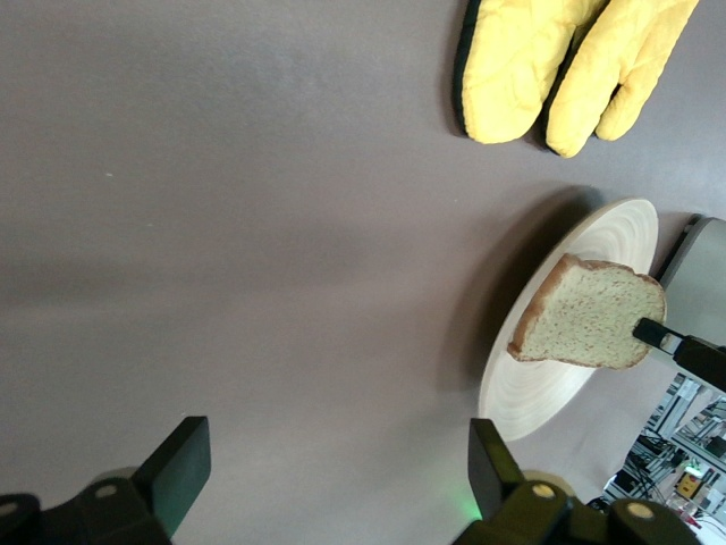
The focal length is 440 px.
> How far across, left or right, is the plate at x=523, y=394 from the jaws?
Right: 198 mm.
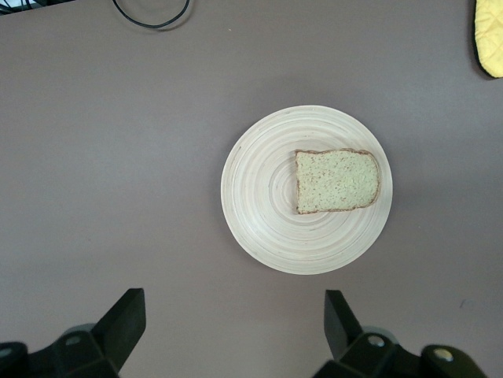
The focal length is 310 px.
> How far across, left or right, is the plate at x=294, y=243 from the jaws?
Right: 86 mm.
